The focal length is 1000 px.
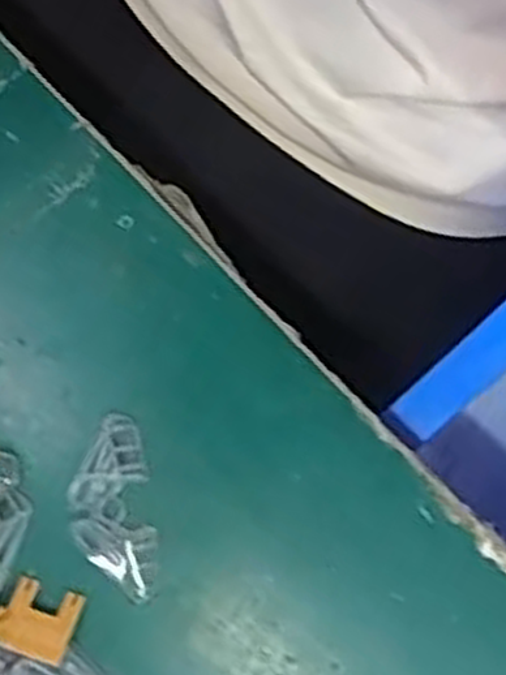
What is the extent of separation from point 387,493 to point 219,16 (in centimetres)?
23.4

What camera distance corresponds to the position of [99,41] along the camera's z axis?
572 mm

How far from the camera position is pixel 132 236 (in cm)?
38.6

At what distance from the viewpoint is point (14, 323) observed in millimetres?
384

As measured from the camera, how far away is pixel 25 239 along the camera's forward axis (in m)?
0.388

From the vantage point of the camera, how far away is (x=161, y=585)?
1.228 feet

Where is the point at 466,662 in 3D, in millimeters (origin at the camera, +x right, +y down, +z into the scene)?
(76, 115, 373)

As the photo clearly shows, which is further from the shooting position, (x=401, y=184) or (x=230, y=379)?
(x=401, y=184)

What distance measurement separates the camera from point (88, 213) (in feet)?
1.270

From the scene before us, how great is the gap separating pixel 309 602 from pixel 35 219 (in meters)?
0.178

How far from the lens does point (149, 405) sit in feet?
1.243

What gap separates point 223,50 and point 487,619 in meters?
0.277

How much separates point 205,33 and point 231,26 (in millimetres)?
21

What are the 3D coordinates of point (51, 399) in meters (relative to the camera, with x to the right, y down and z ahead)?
(-0.076, 0.023, 0.379)

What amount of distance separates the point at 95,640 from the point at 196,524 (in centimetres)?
5.5

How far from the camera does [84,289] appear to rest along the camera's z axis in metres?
0.385

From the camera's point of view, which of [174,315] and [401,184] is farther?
[401,184]

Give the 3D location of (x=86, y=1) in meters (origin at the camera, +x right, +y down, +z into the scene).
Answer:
(-0.096, -0.194, 0.560)

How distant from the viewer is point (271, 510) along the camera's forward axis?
14.86 inches

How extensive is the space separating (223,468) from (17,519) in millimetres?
78
